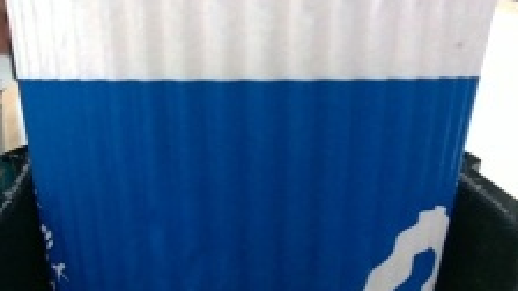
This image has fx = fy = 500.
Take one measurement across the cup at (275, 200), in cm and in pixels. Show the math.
Real span: about 6.3 cm
Opposite edges: (38, 200), (452, 200)
Span in the image = 452 - 38 = 414 px
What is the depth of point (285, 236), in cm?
6.4
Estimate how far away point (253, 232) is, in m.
0.064
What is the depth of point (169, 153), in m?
0.061
